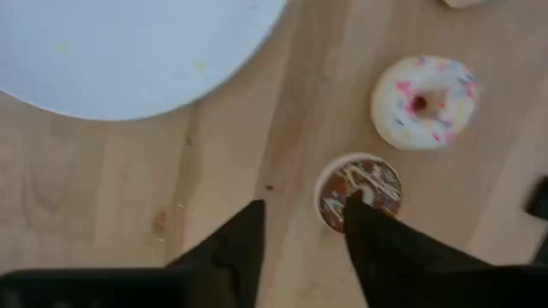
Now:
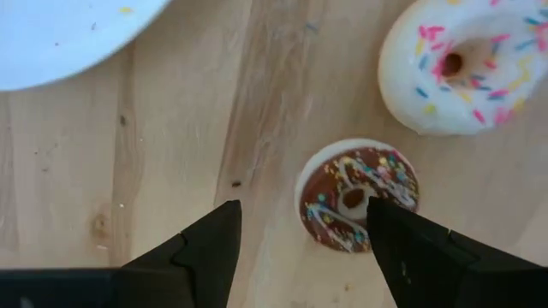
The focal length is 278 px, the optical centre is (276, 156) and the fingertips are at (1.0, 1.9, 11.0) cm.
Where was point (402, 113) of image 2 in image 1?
[388, 135]
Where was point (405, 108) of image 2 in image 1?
[389, 132]
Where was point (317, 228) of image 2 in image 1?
[331, 218]
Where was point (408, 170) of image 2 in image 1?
[393, 174]
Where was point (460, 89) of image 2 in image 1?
[424, 120]
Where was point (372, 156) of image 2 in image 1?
[368, 165]
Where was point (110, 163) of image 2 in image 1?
[175, 173]
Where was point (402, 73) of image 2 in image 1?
[387, 109]
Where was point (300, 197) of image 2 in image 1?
[319, 195]
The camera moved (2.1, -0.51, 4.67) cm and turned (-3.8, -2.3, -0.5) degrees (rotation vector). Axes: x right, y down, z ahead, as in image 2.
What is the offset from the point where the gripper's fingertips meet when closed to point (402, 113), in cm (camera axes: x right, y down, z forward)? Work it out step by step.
In image 1: (388, 135)
Lens distortion: small
With the camera's turn undone = (388, 135) rotated by (3.8, 2.3, 0.5) degrees = (402, 117)
Shift in y = 117 − 113 = 4 px, too small to triangulate
Depth ≈ 10.0 cm
Right of the camera = (x − centre x) × depth / focal length = (402 − 276) × 10.0 / 278 = 4.5 cm
Down from the camera = (y − centre y) × depth / focal length = (113 − 156) × 10.0 / 278 = -1.5 cm
Offset = (right, down, depth) − fingertips = (4.5, -1.5, 10.0) − (1.0, 1.9, 11.0) = (3.5, -3.4, -1.0) cm
Between the fingers? no
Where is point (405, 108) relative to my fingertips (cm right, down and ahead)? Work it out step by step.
In image 1: (389, 132)
Lens distortion: small
With the camera's turn undone = (389, 132) rotated by (3.8, 2.3, 0.5) degrees = (403, 114)
Shift in y = 114 − 108 = 6 px, too small to triangulate
Depth ≈ 9.7 cm
Right of the camera = (x − centre x) × depth / focal length = (405 − 276) × 9.7 / 278 = 4.5 cm
Down from the camera = (y − centre y) × depth / focal length = (108 − 156) × 9.7 / 278 = -1.7 cm
Offset = (right, down, depth) − fingertips = (4.5, -1.7, 9.7) − (1.0, 1.9, 11.0) = (3.5, -3.6, -1.3) cm
Between the fingers? no
